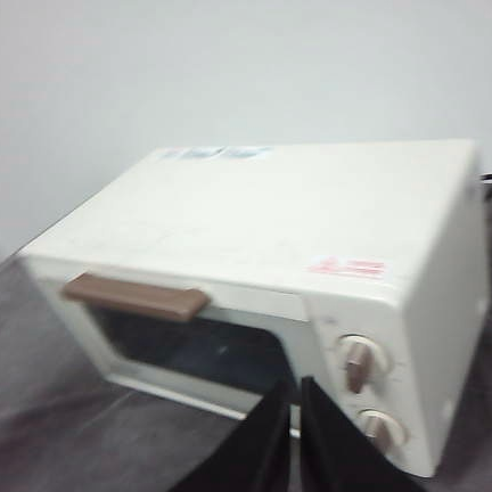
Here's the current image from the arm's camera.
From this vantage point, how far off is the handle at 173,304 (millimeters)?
365
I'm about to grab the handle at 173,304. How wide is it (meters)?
0.024
